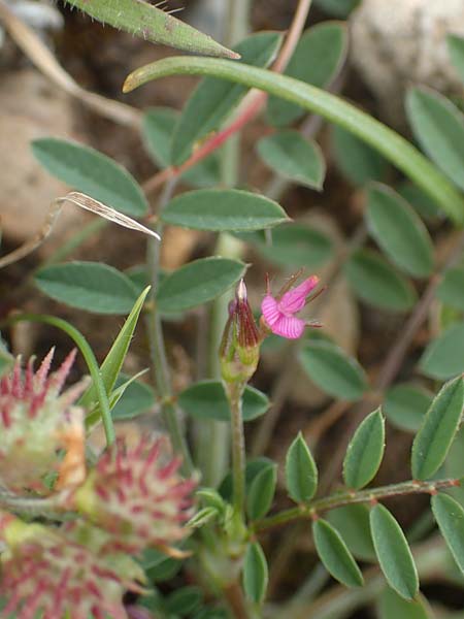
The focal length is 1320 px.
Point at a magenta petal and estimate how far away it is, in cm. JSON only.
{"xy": [297, 296], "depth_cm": 9.6}
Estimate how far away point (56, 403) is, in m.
0.08
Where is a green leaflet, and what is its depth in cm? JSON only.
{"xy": [219, 97], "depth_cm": 11.7}
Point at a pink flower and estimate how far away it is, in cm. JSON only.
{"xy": [288, 308], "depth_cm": 9.7}
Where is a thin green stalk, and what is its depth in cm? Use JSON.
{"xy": [161, 348], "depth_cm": 11.4}
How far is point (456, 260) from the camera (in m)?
0.14
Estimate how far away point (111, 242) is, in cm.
14.8
